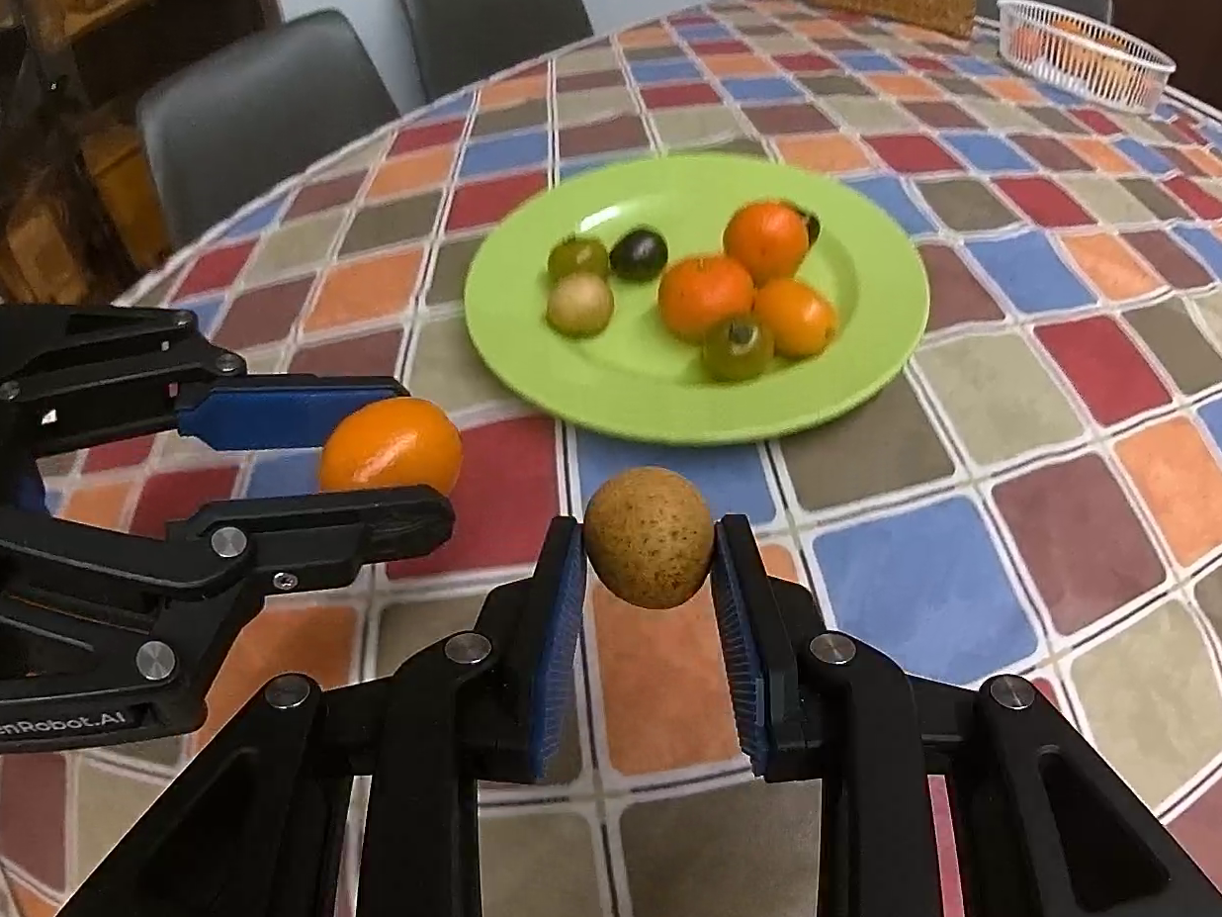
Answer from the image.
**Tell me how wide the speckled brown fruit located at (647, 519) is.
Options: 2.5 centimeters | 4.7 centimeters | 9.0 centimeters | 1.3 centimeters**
2.5 centimeters

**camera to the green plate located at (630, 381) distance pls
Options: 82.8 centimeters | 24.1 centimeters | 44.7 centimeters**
24.1 centimeters

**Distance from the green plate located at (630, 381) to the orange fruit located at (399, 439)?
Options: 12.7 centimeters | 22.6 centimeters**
12.7 centimeters

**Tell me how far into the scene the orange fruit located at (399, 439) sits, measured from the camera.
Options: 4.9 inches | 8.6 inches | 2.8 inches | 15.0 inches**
4.9 inches

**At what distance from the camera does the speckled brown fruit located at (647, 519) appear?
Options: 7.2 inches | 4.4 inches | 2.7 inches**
4.4 inches

